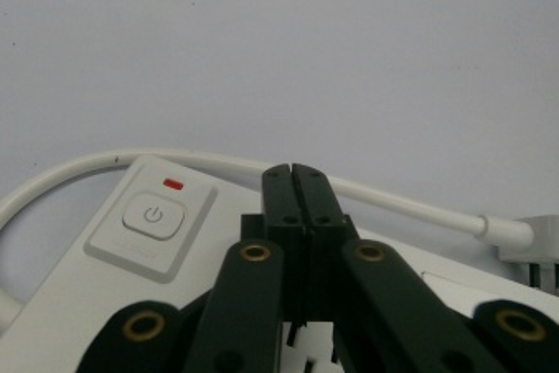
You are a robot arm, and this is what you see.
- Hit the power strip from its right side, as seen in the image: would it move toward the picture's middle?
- No
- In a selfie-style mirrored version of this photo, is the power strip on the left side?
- No
